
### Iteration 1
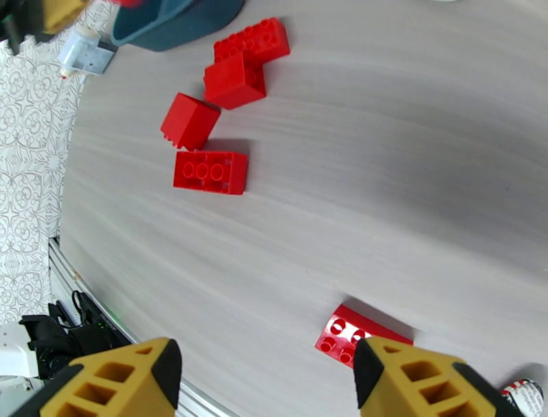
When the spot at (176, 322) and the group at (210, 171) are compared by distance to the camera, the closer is the group at (210, 171).
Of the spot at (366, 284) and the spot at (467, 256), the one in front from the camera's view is the spot at (467, 256).
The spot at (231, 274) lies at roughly 239 millimetres from the camera.

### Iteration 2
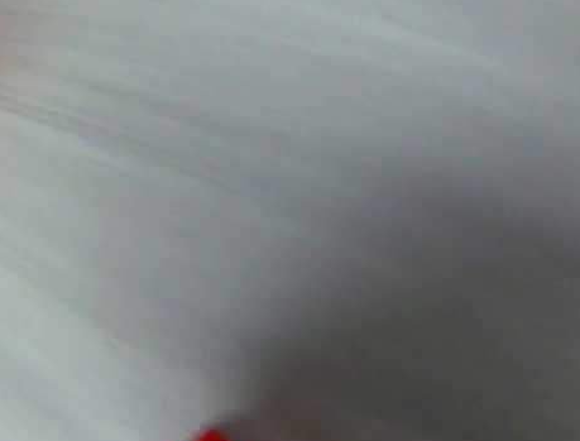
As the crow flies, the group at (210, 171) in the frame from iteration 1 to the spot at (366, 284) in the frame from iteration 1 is 142 millimetres.

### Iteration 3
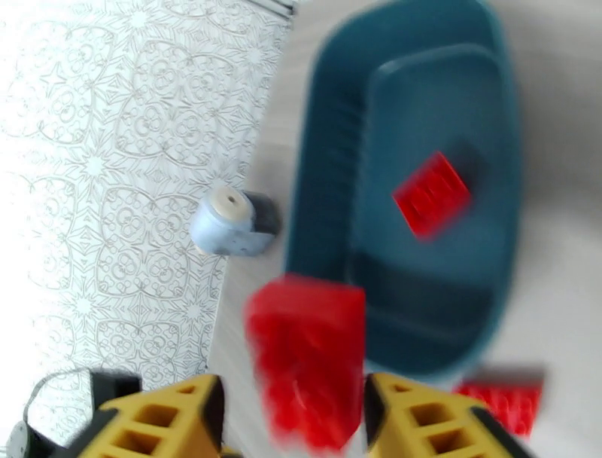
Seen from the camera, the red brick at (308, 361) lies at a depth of 90 millimetres.

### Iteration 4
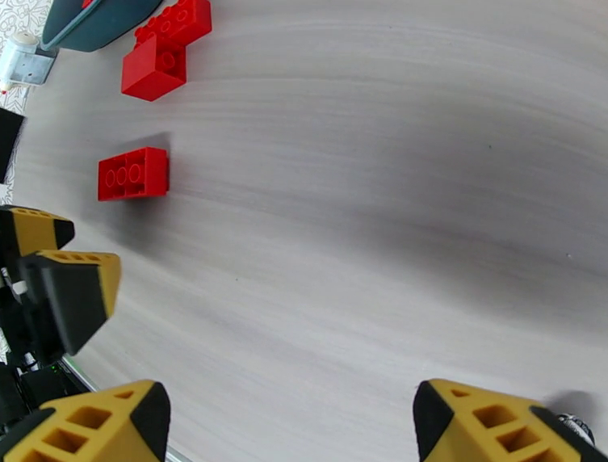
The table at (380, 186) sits 161 millimetres from the camera.

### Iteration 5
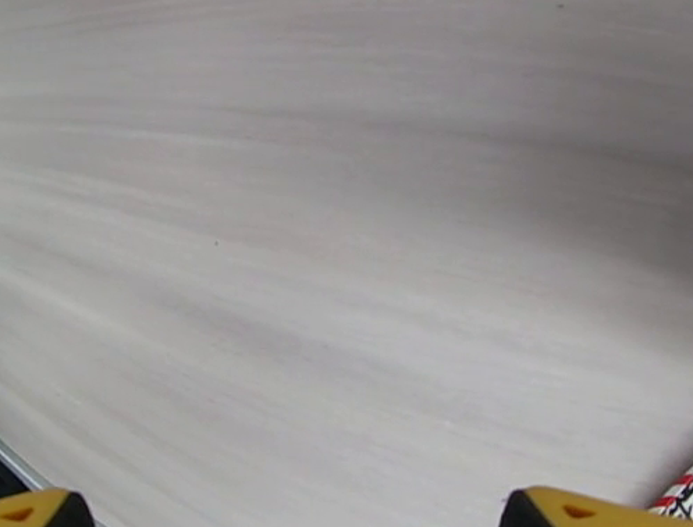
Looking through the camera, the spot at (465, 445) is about 188 millimetres away.

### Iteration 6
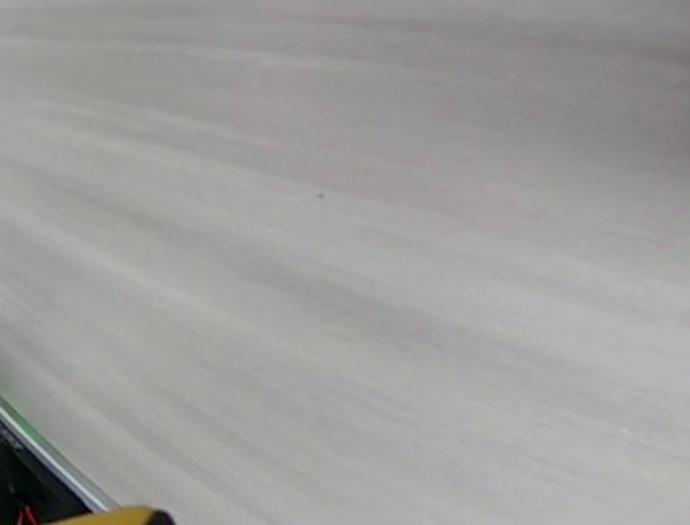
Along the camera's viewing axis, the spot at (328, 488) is 250 millimetres out.
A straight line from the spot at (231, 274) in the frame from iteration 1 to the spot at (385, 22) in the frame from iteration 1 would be 240 millimetres long.
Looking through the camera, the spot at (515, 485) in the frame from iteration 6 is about 201 millimetres away.
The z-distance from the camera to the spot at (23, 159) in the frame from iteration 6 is 369 millimetres.
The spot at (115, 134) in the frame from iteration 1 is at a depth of 332 millimetres.
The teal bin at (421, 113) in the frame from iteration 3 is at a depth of 222 millimetres.
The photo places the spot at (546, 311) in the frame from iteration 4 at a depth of 127 millimetres.
